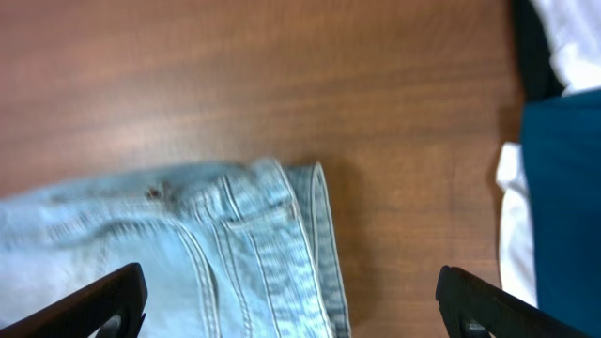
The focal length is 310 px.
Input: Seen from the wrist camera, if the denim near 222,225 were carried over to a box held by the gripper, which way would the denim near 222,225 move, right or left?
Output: Right.
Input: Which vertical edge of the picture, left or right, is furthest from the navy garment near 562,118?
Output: Left.
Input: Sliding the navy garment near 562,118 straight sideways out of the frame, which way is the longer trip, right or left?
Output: Left.
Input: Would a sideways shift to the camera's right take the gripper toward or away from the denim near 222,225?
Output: Away from.
